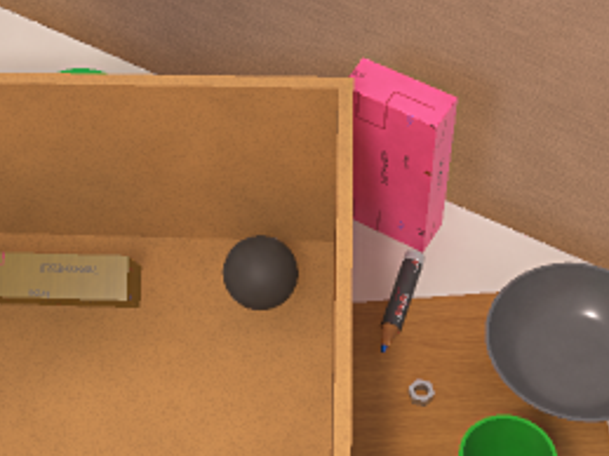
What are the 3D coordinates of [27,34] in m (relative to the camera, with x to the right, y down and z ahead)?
(-0.288, -0.202, 1.595)

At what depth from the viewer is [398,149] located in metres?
1.338

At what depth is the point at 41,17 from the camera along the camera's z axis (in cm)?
202.9

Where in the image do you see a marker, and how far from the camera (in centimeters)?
(400, 297), 138.6 centimeters

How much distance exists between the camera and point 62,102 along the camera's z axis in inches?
50.59

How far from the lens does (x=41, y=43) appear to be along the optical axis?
5.207ft

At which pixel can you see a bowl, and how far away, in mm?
(579, 342), 1378 mm

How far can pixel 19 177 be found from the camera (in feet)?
4.501

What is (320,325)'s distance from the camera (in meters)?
1.388

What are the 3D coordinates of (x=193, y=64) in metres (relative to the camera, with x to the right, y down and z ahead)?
(-0.138, -0.204, 1.930)

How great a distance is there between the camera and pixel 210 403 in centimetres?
134.2

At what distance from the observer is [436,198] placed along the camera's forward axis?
1.391m
